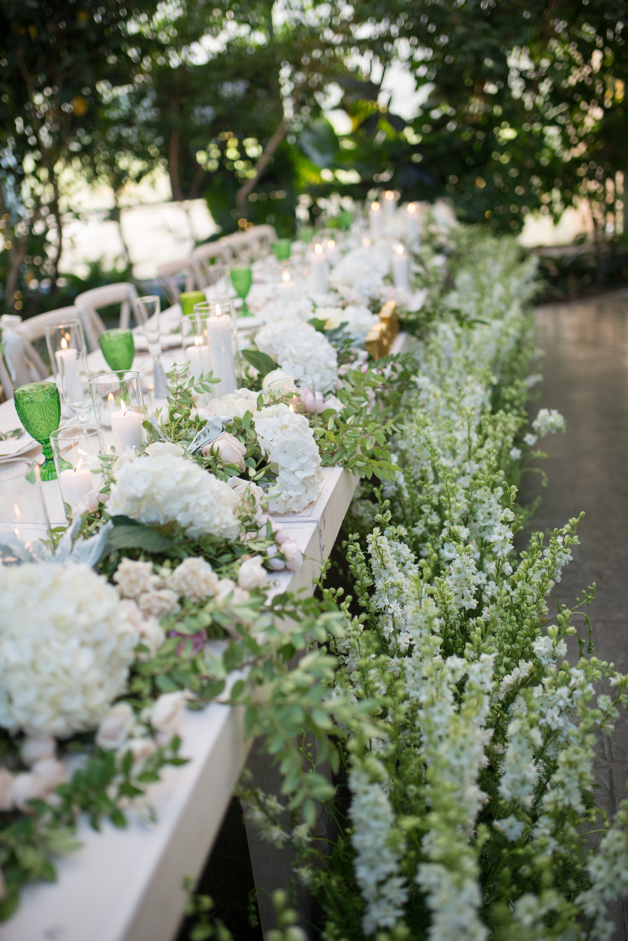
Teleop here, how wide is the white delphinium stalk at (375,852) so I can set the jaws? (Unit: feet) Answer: roughly 0.2 feet
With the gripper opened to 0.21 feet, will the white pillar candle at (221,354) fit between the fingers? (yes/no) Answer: yes
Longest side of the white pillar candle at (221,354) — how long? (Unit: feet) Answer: roughly 0.5 feet
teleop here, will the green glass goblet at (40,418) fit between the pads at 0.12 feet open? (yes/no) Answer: no
